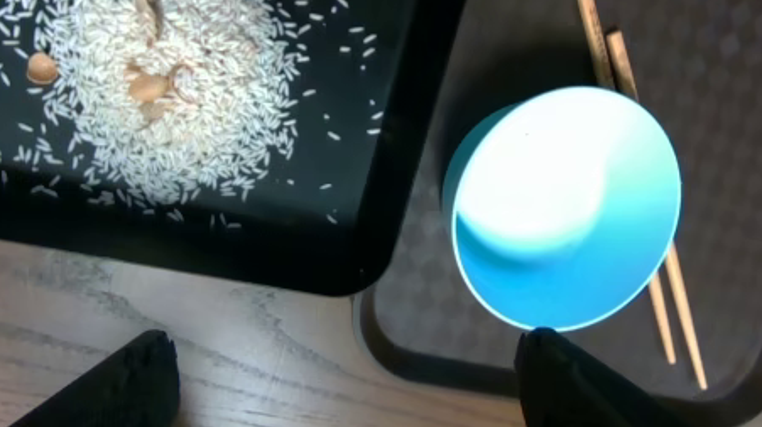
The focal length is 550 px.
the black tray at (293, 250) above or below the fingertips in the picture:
above
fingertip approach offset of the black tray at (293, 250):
6.5 inches
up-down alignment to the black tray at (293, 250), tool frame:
down by 3.7 inches
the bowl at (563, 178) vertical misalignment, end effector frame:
down by 2.7 inches
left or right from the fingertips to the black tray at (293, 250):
left
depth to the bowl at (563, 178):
11.9 inches
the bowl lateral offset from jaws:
right by 4.8 inches
